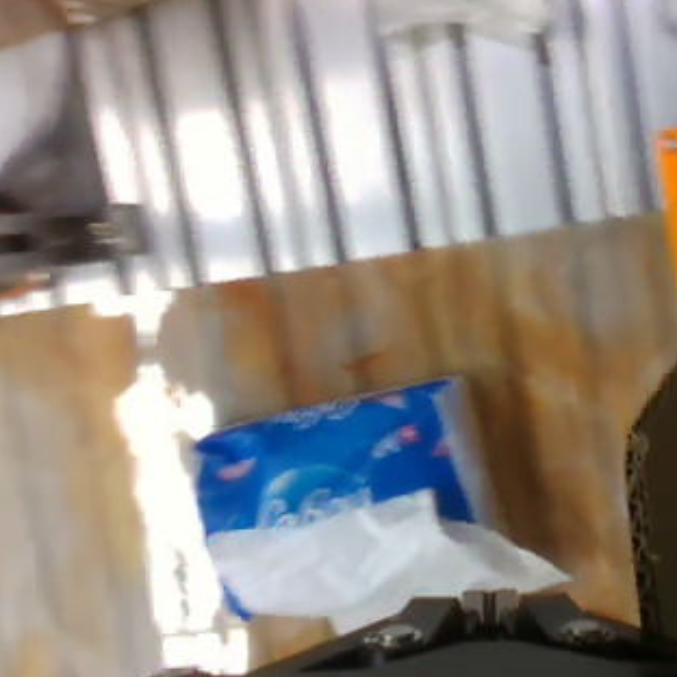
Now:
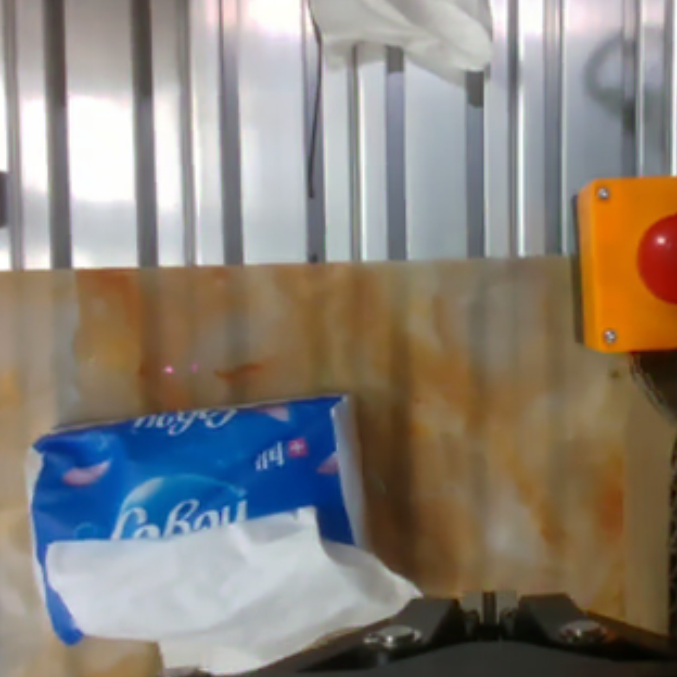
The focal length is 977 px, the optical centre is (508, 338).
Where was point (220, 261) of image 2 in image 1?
[330, 260]
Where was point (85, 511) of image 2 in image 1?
[236, 503]
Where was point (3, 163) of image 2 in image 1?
[133, 196]
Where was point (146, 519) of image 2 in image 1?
[286, 509]
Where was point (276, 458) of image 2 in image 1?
[392, 446]
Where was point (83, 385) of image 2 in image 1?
[235, 387]
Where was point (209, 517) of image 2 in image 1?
[338, 504]
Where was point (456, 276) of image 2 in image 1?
[551, 246]
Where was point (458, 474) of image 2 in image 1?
[579, 440]
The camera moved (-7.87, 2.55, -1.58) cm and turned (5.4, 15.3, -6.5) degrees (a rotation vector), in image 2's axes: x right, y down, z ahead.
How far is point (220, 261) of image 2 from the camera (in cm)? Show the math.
In image 1: (330, 260)
Lens distortion: small
Corrected for the turn = (330, 260) rotated by (-5.4, -15.3, 6.5) degrees = (47, 313)
Disparity in x = 47 − 220 = -173 px
Pixels from centre = 47 − 508 = -461 px
Depth = (focal length × move right − pixels from centre × move ahead) ÷ disparity = (977 × (-7.87) − (-461) × (-1.58)) ÷ (-173) = (-7688.99 − 728.38) ÷ (-173) = -8417.37 ÷ (-173) = 48.7 cm
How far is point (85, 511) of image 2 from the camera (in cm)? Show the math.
In image 1: (236, 503)
Lens distortion: small
Corrected for the turn = (236, 503) rotated by (-5.4, -15.3, 6.5) degrees = (-111, 574)
Disparity in x = -111 − 85 = -196 px
Pixels from centre = -111 − 508 = -619 px
Depth = (focal length × move right − pixels from centre × move ahead) ÷ disparity = (977 × (-7.87) − (-619) × (-1.58)) ÷ (-196) = (-7688.99 − 978.02) ÷ (-196) = -8667.01 ÷ (-196) = 44.2 cm
